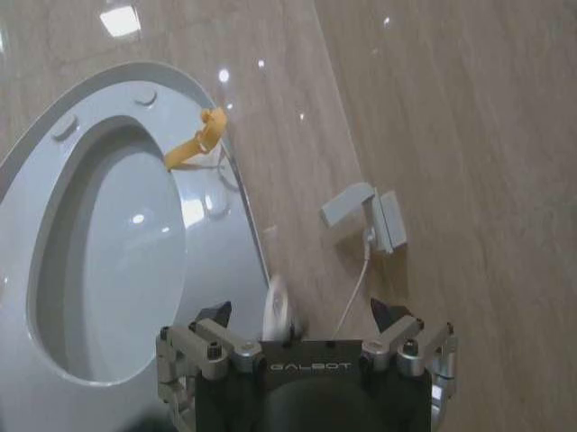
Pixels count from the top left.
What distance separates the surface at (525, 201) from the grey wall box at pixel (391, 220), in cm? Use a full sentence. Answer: The actual distance between the surface at (525, 201) and the grey wall box at pixel (391, 220) is close to 29.6cm.
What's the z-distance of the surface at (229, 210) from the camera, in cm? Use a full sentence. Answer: The surface at (229, 210) is at a depth of 36.8cm.
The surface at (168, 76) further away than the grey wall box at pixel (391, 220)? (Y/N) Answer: N
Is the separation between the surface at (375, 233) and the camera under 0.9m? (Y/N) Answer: Y
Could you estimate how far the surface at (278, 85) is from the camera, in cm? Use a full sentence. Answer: In camera coordinates, the surface at (278, 85) has a depth of 80.2cm.
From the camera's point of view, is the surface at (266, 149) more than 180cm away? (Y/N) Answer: N
